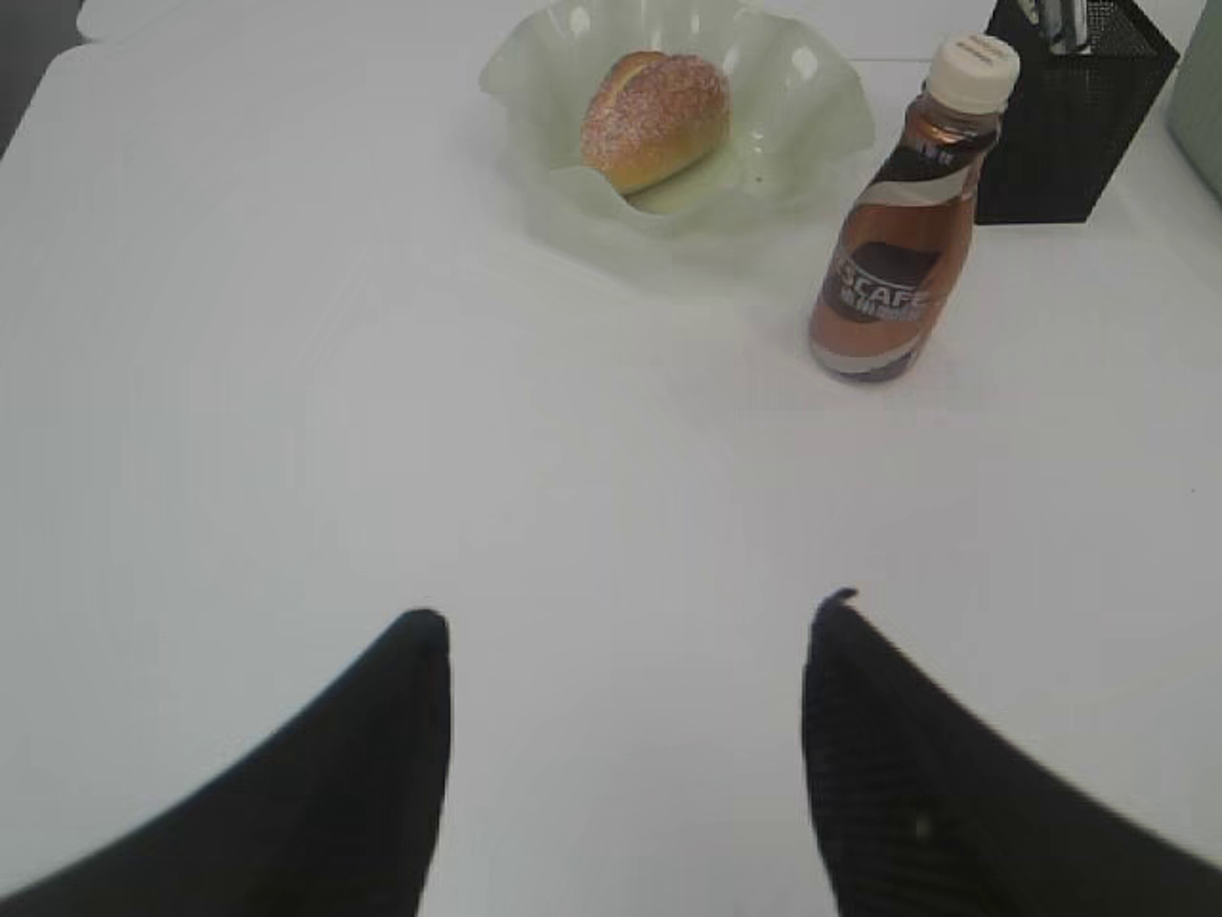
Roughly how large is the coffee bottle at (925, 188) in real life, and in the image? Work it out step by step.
Actual span ≈ 16.3 cm
Opposite edges: (850, 377), (986, 37)
Apparent span = √((986 - 850)² + (377 - 37)²) = 366 px
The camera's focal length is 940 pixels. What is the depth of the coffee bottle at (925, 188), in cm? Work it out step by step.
Distance from the camera = focal length × actual span / apparent span = 940 × 16.3 / 366 = 41.9 cm
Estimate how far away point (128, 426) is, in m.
0.432
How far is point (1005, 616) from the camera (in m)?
0.400
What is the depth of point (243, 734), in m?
0.352
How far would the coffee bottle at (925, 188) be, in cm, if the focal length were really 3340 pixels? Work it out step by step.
Distance from the camera = focal length × actual span / apparent span = 3340 × 16.3 / 366 = 148.7 cm
